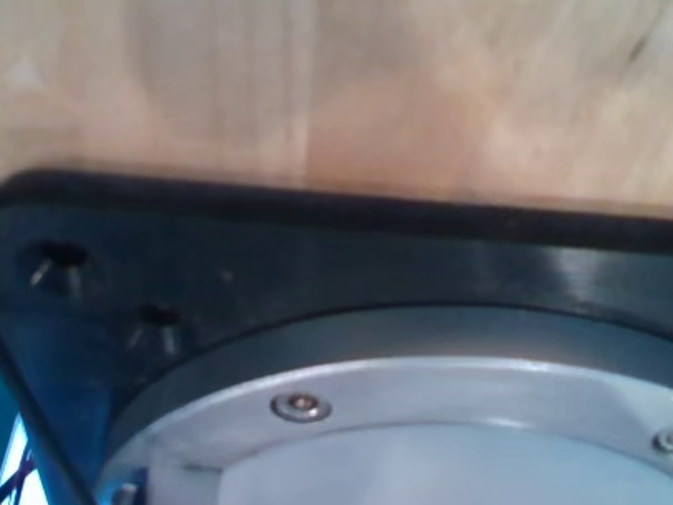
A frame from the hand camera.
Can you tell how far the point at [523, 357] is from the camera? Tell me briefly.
The camera is 0.130 m from the point at [523, 357].

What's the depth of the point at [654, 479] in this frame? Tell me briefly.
0.144 m from the camera.

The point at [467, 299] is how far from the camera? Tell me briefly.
The point at [467, 299] sits about 0.133 m away.

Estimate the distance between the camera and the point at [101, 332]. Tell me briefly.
The point at [101, 332] sits about 0.147 m away.

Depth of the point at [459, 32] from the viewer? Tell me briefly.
Its depth is about 0.113 m.

